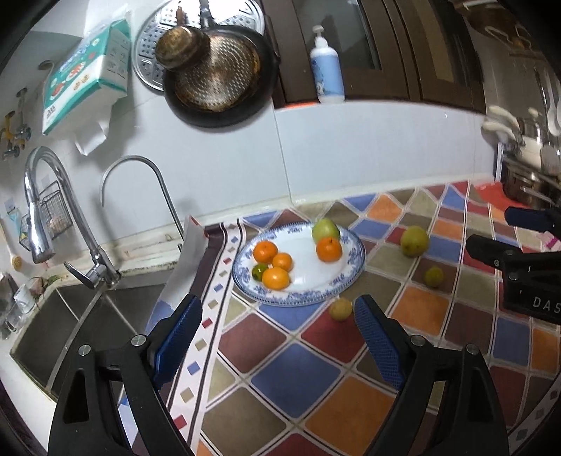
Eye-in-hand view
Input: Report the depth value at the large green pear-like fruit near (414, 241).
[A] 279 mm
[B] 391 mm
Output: A
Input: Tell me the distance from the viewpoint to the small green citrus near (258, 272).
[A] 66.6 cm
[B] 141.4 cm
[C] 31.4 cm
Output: C
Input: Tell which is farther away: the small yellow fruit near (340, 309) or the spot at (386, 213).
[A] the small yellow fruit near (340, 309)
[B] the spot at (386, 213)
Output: B
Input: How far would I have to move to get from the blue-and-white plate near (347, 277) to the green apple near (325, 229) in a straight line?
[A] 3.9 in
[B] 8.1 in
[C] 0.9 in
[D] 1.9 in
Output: A
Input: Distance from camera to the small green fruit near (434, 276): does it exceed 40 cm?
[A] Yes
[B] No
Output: B
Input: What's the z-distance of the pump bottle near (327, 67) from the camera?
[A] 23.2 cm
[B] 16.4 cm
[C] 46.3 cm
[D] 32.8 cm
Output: D
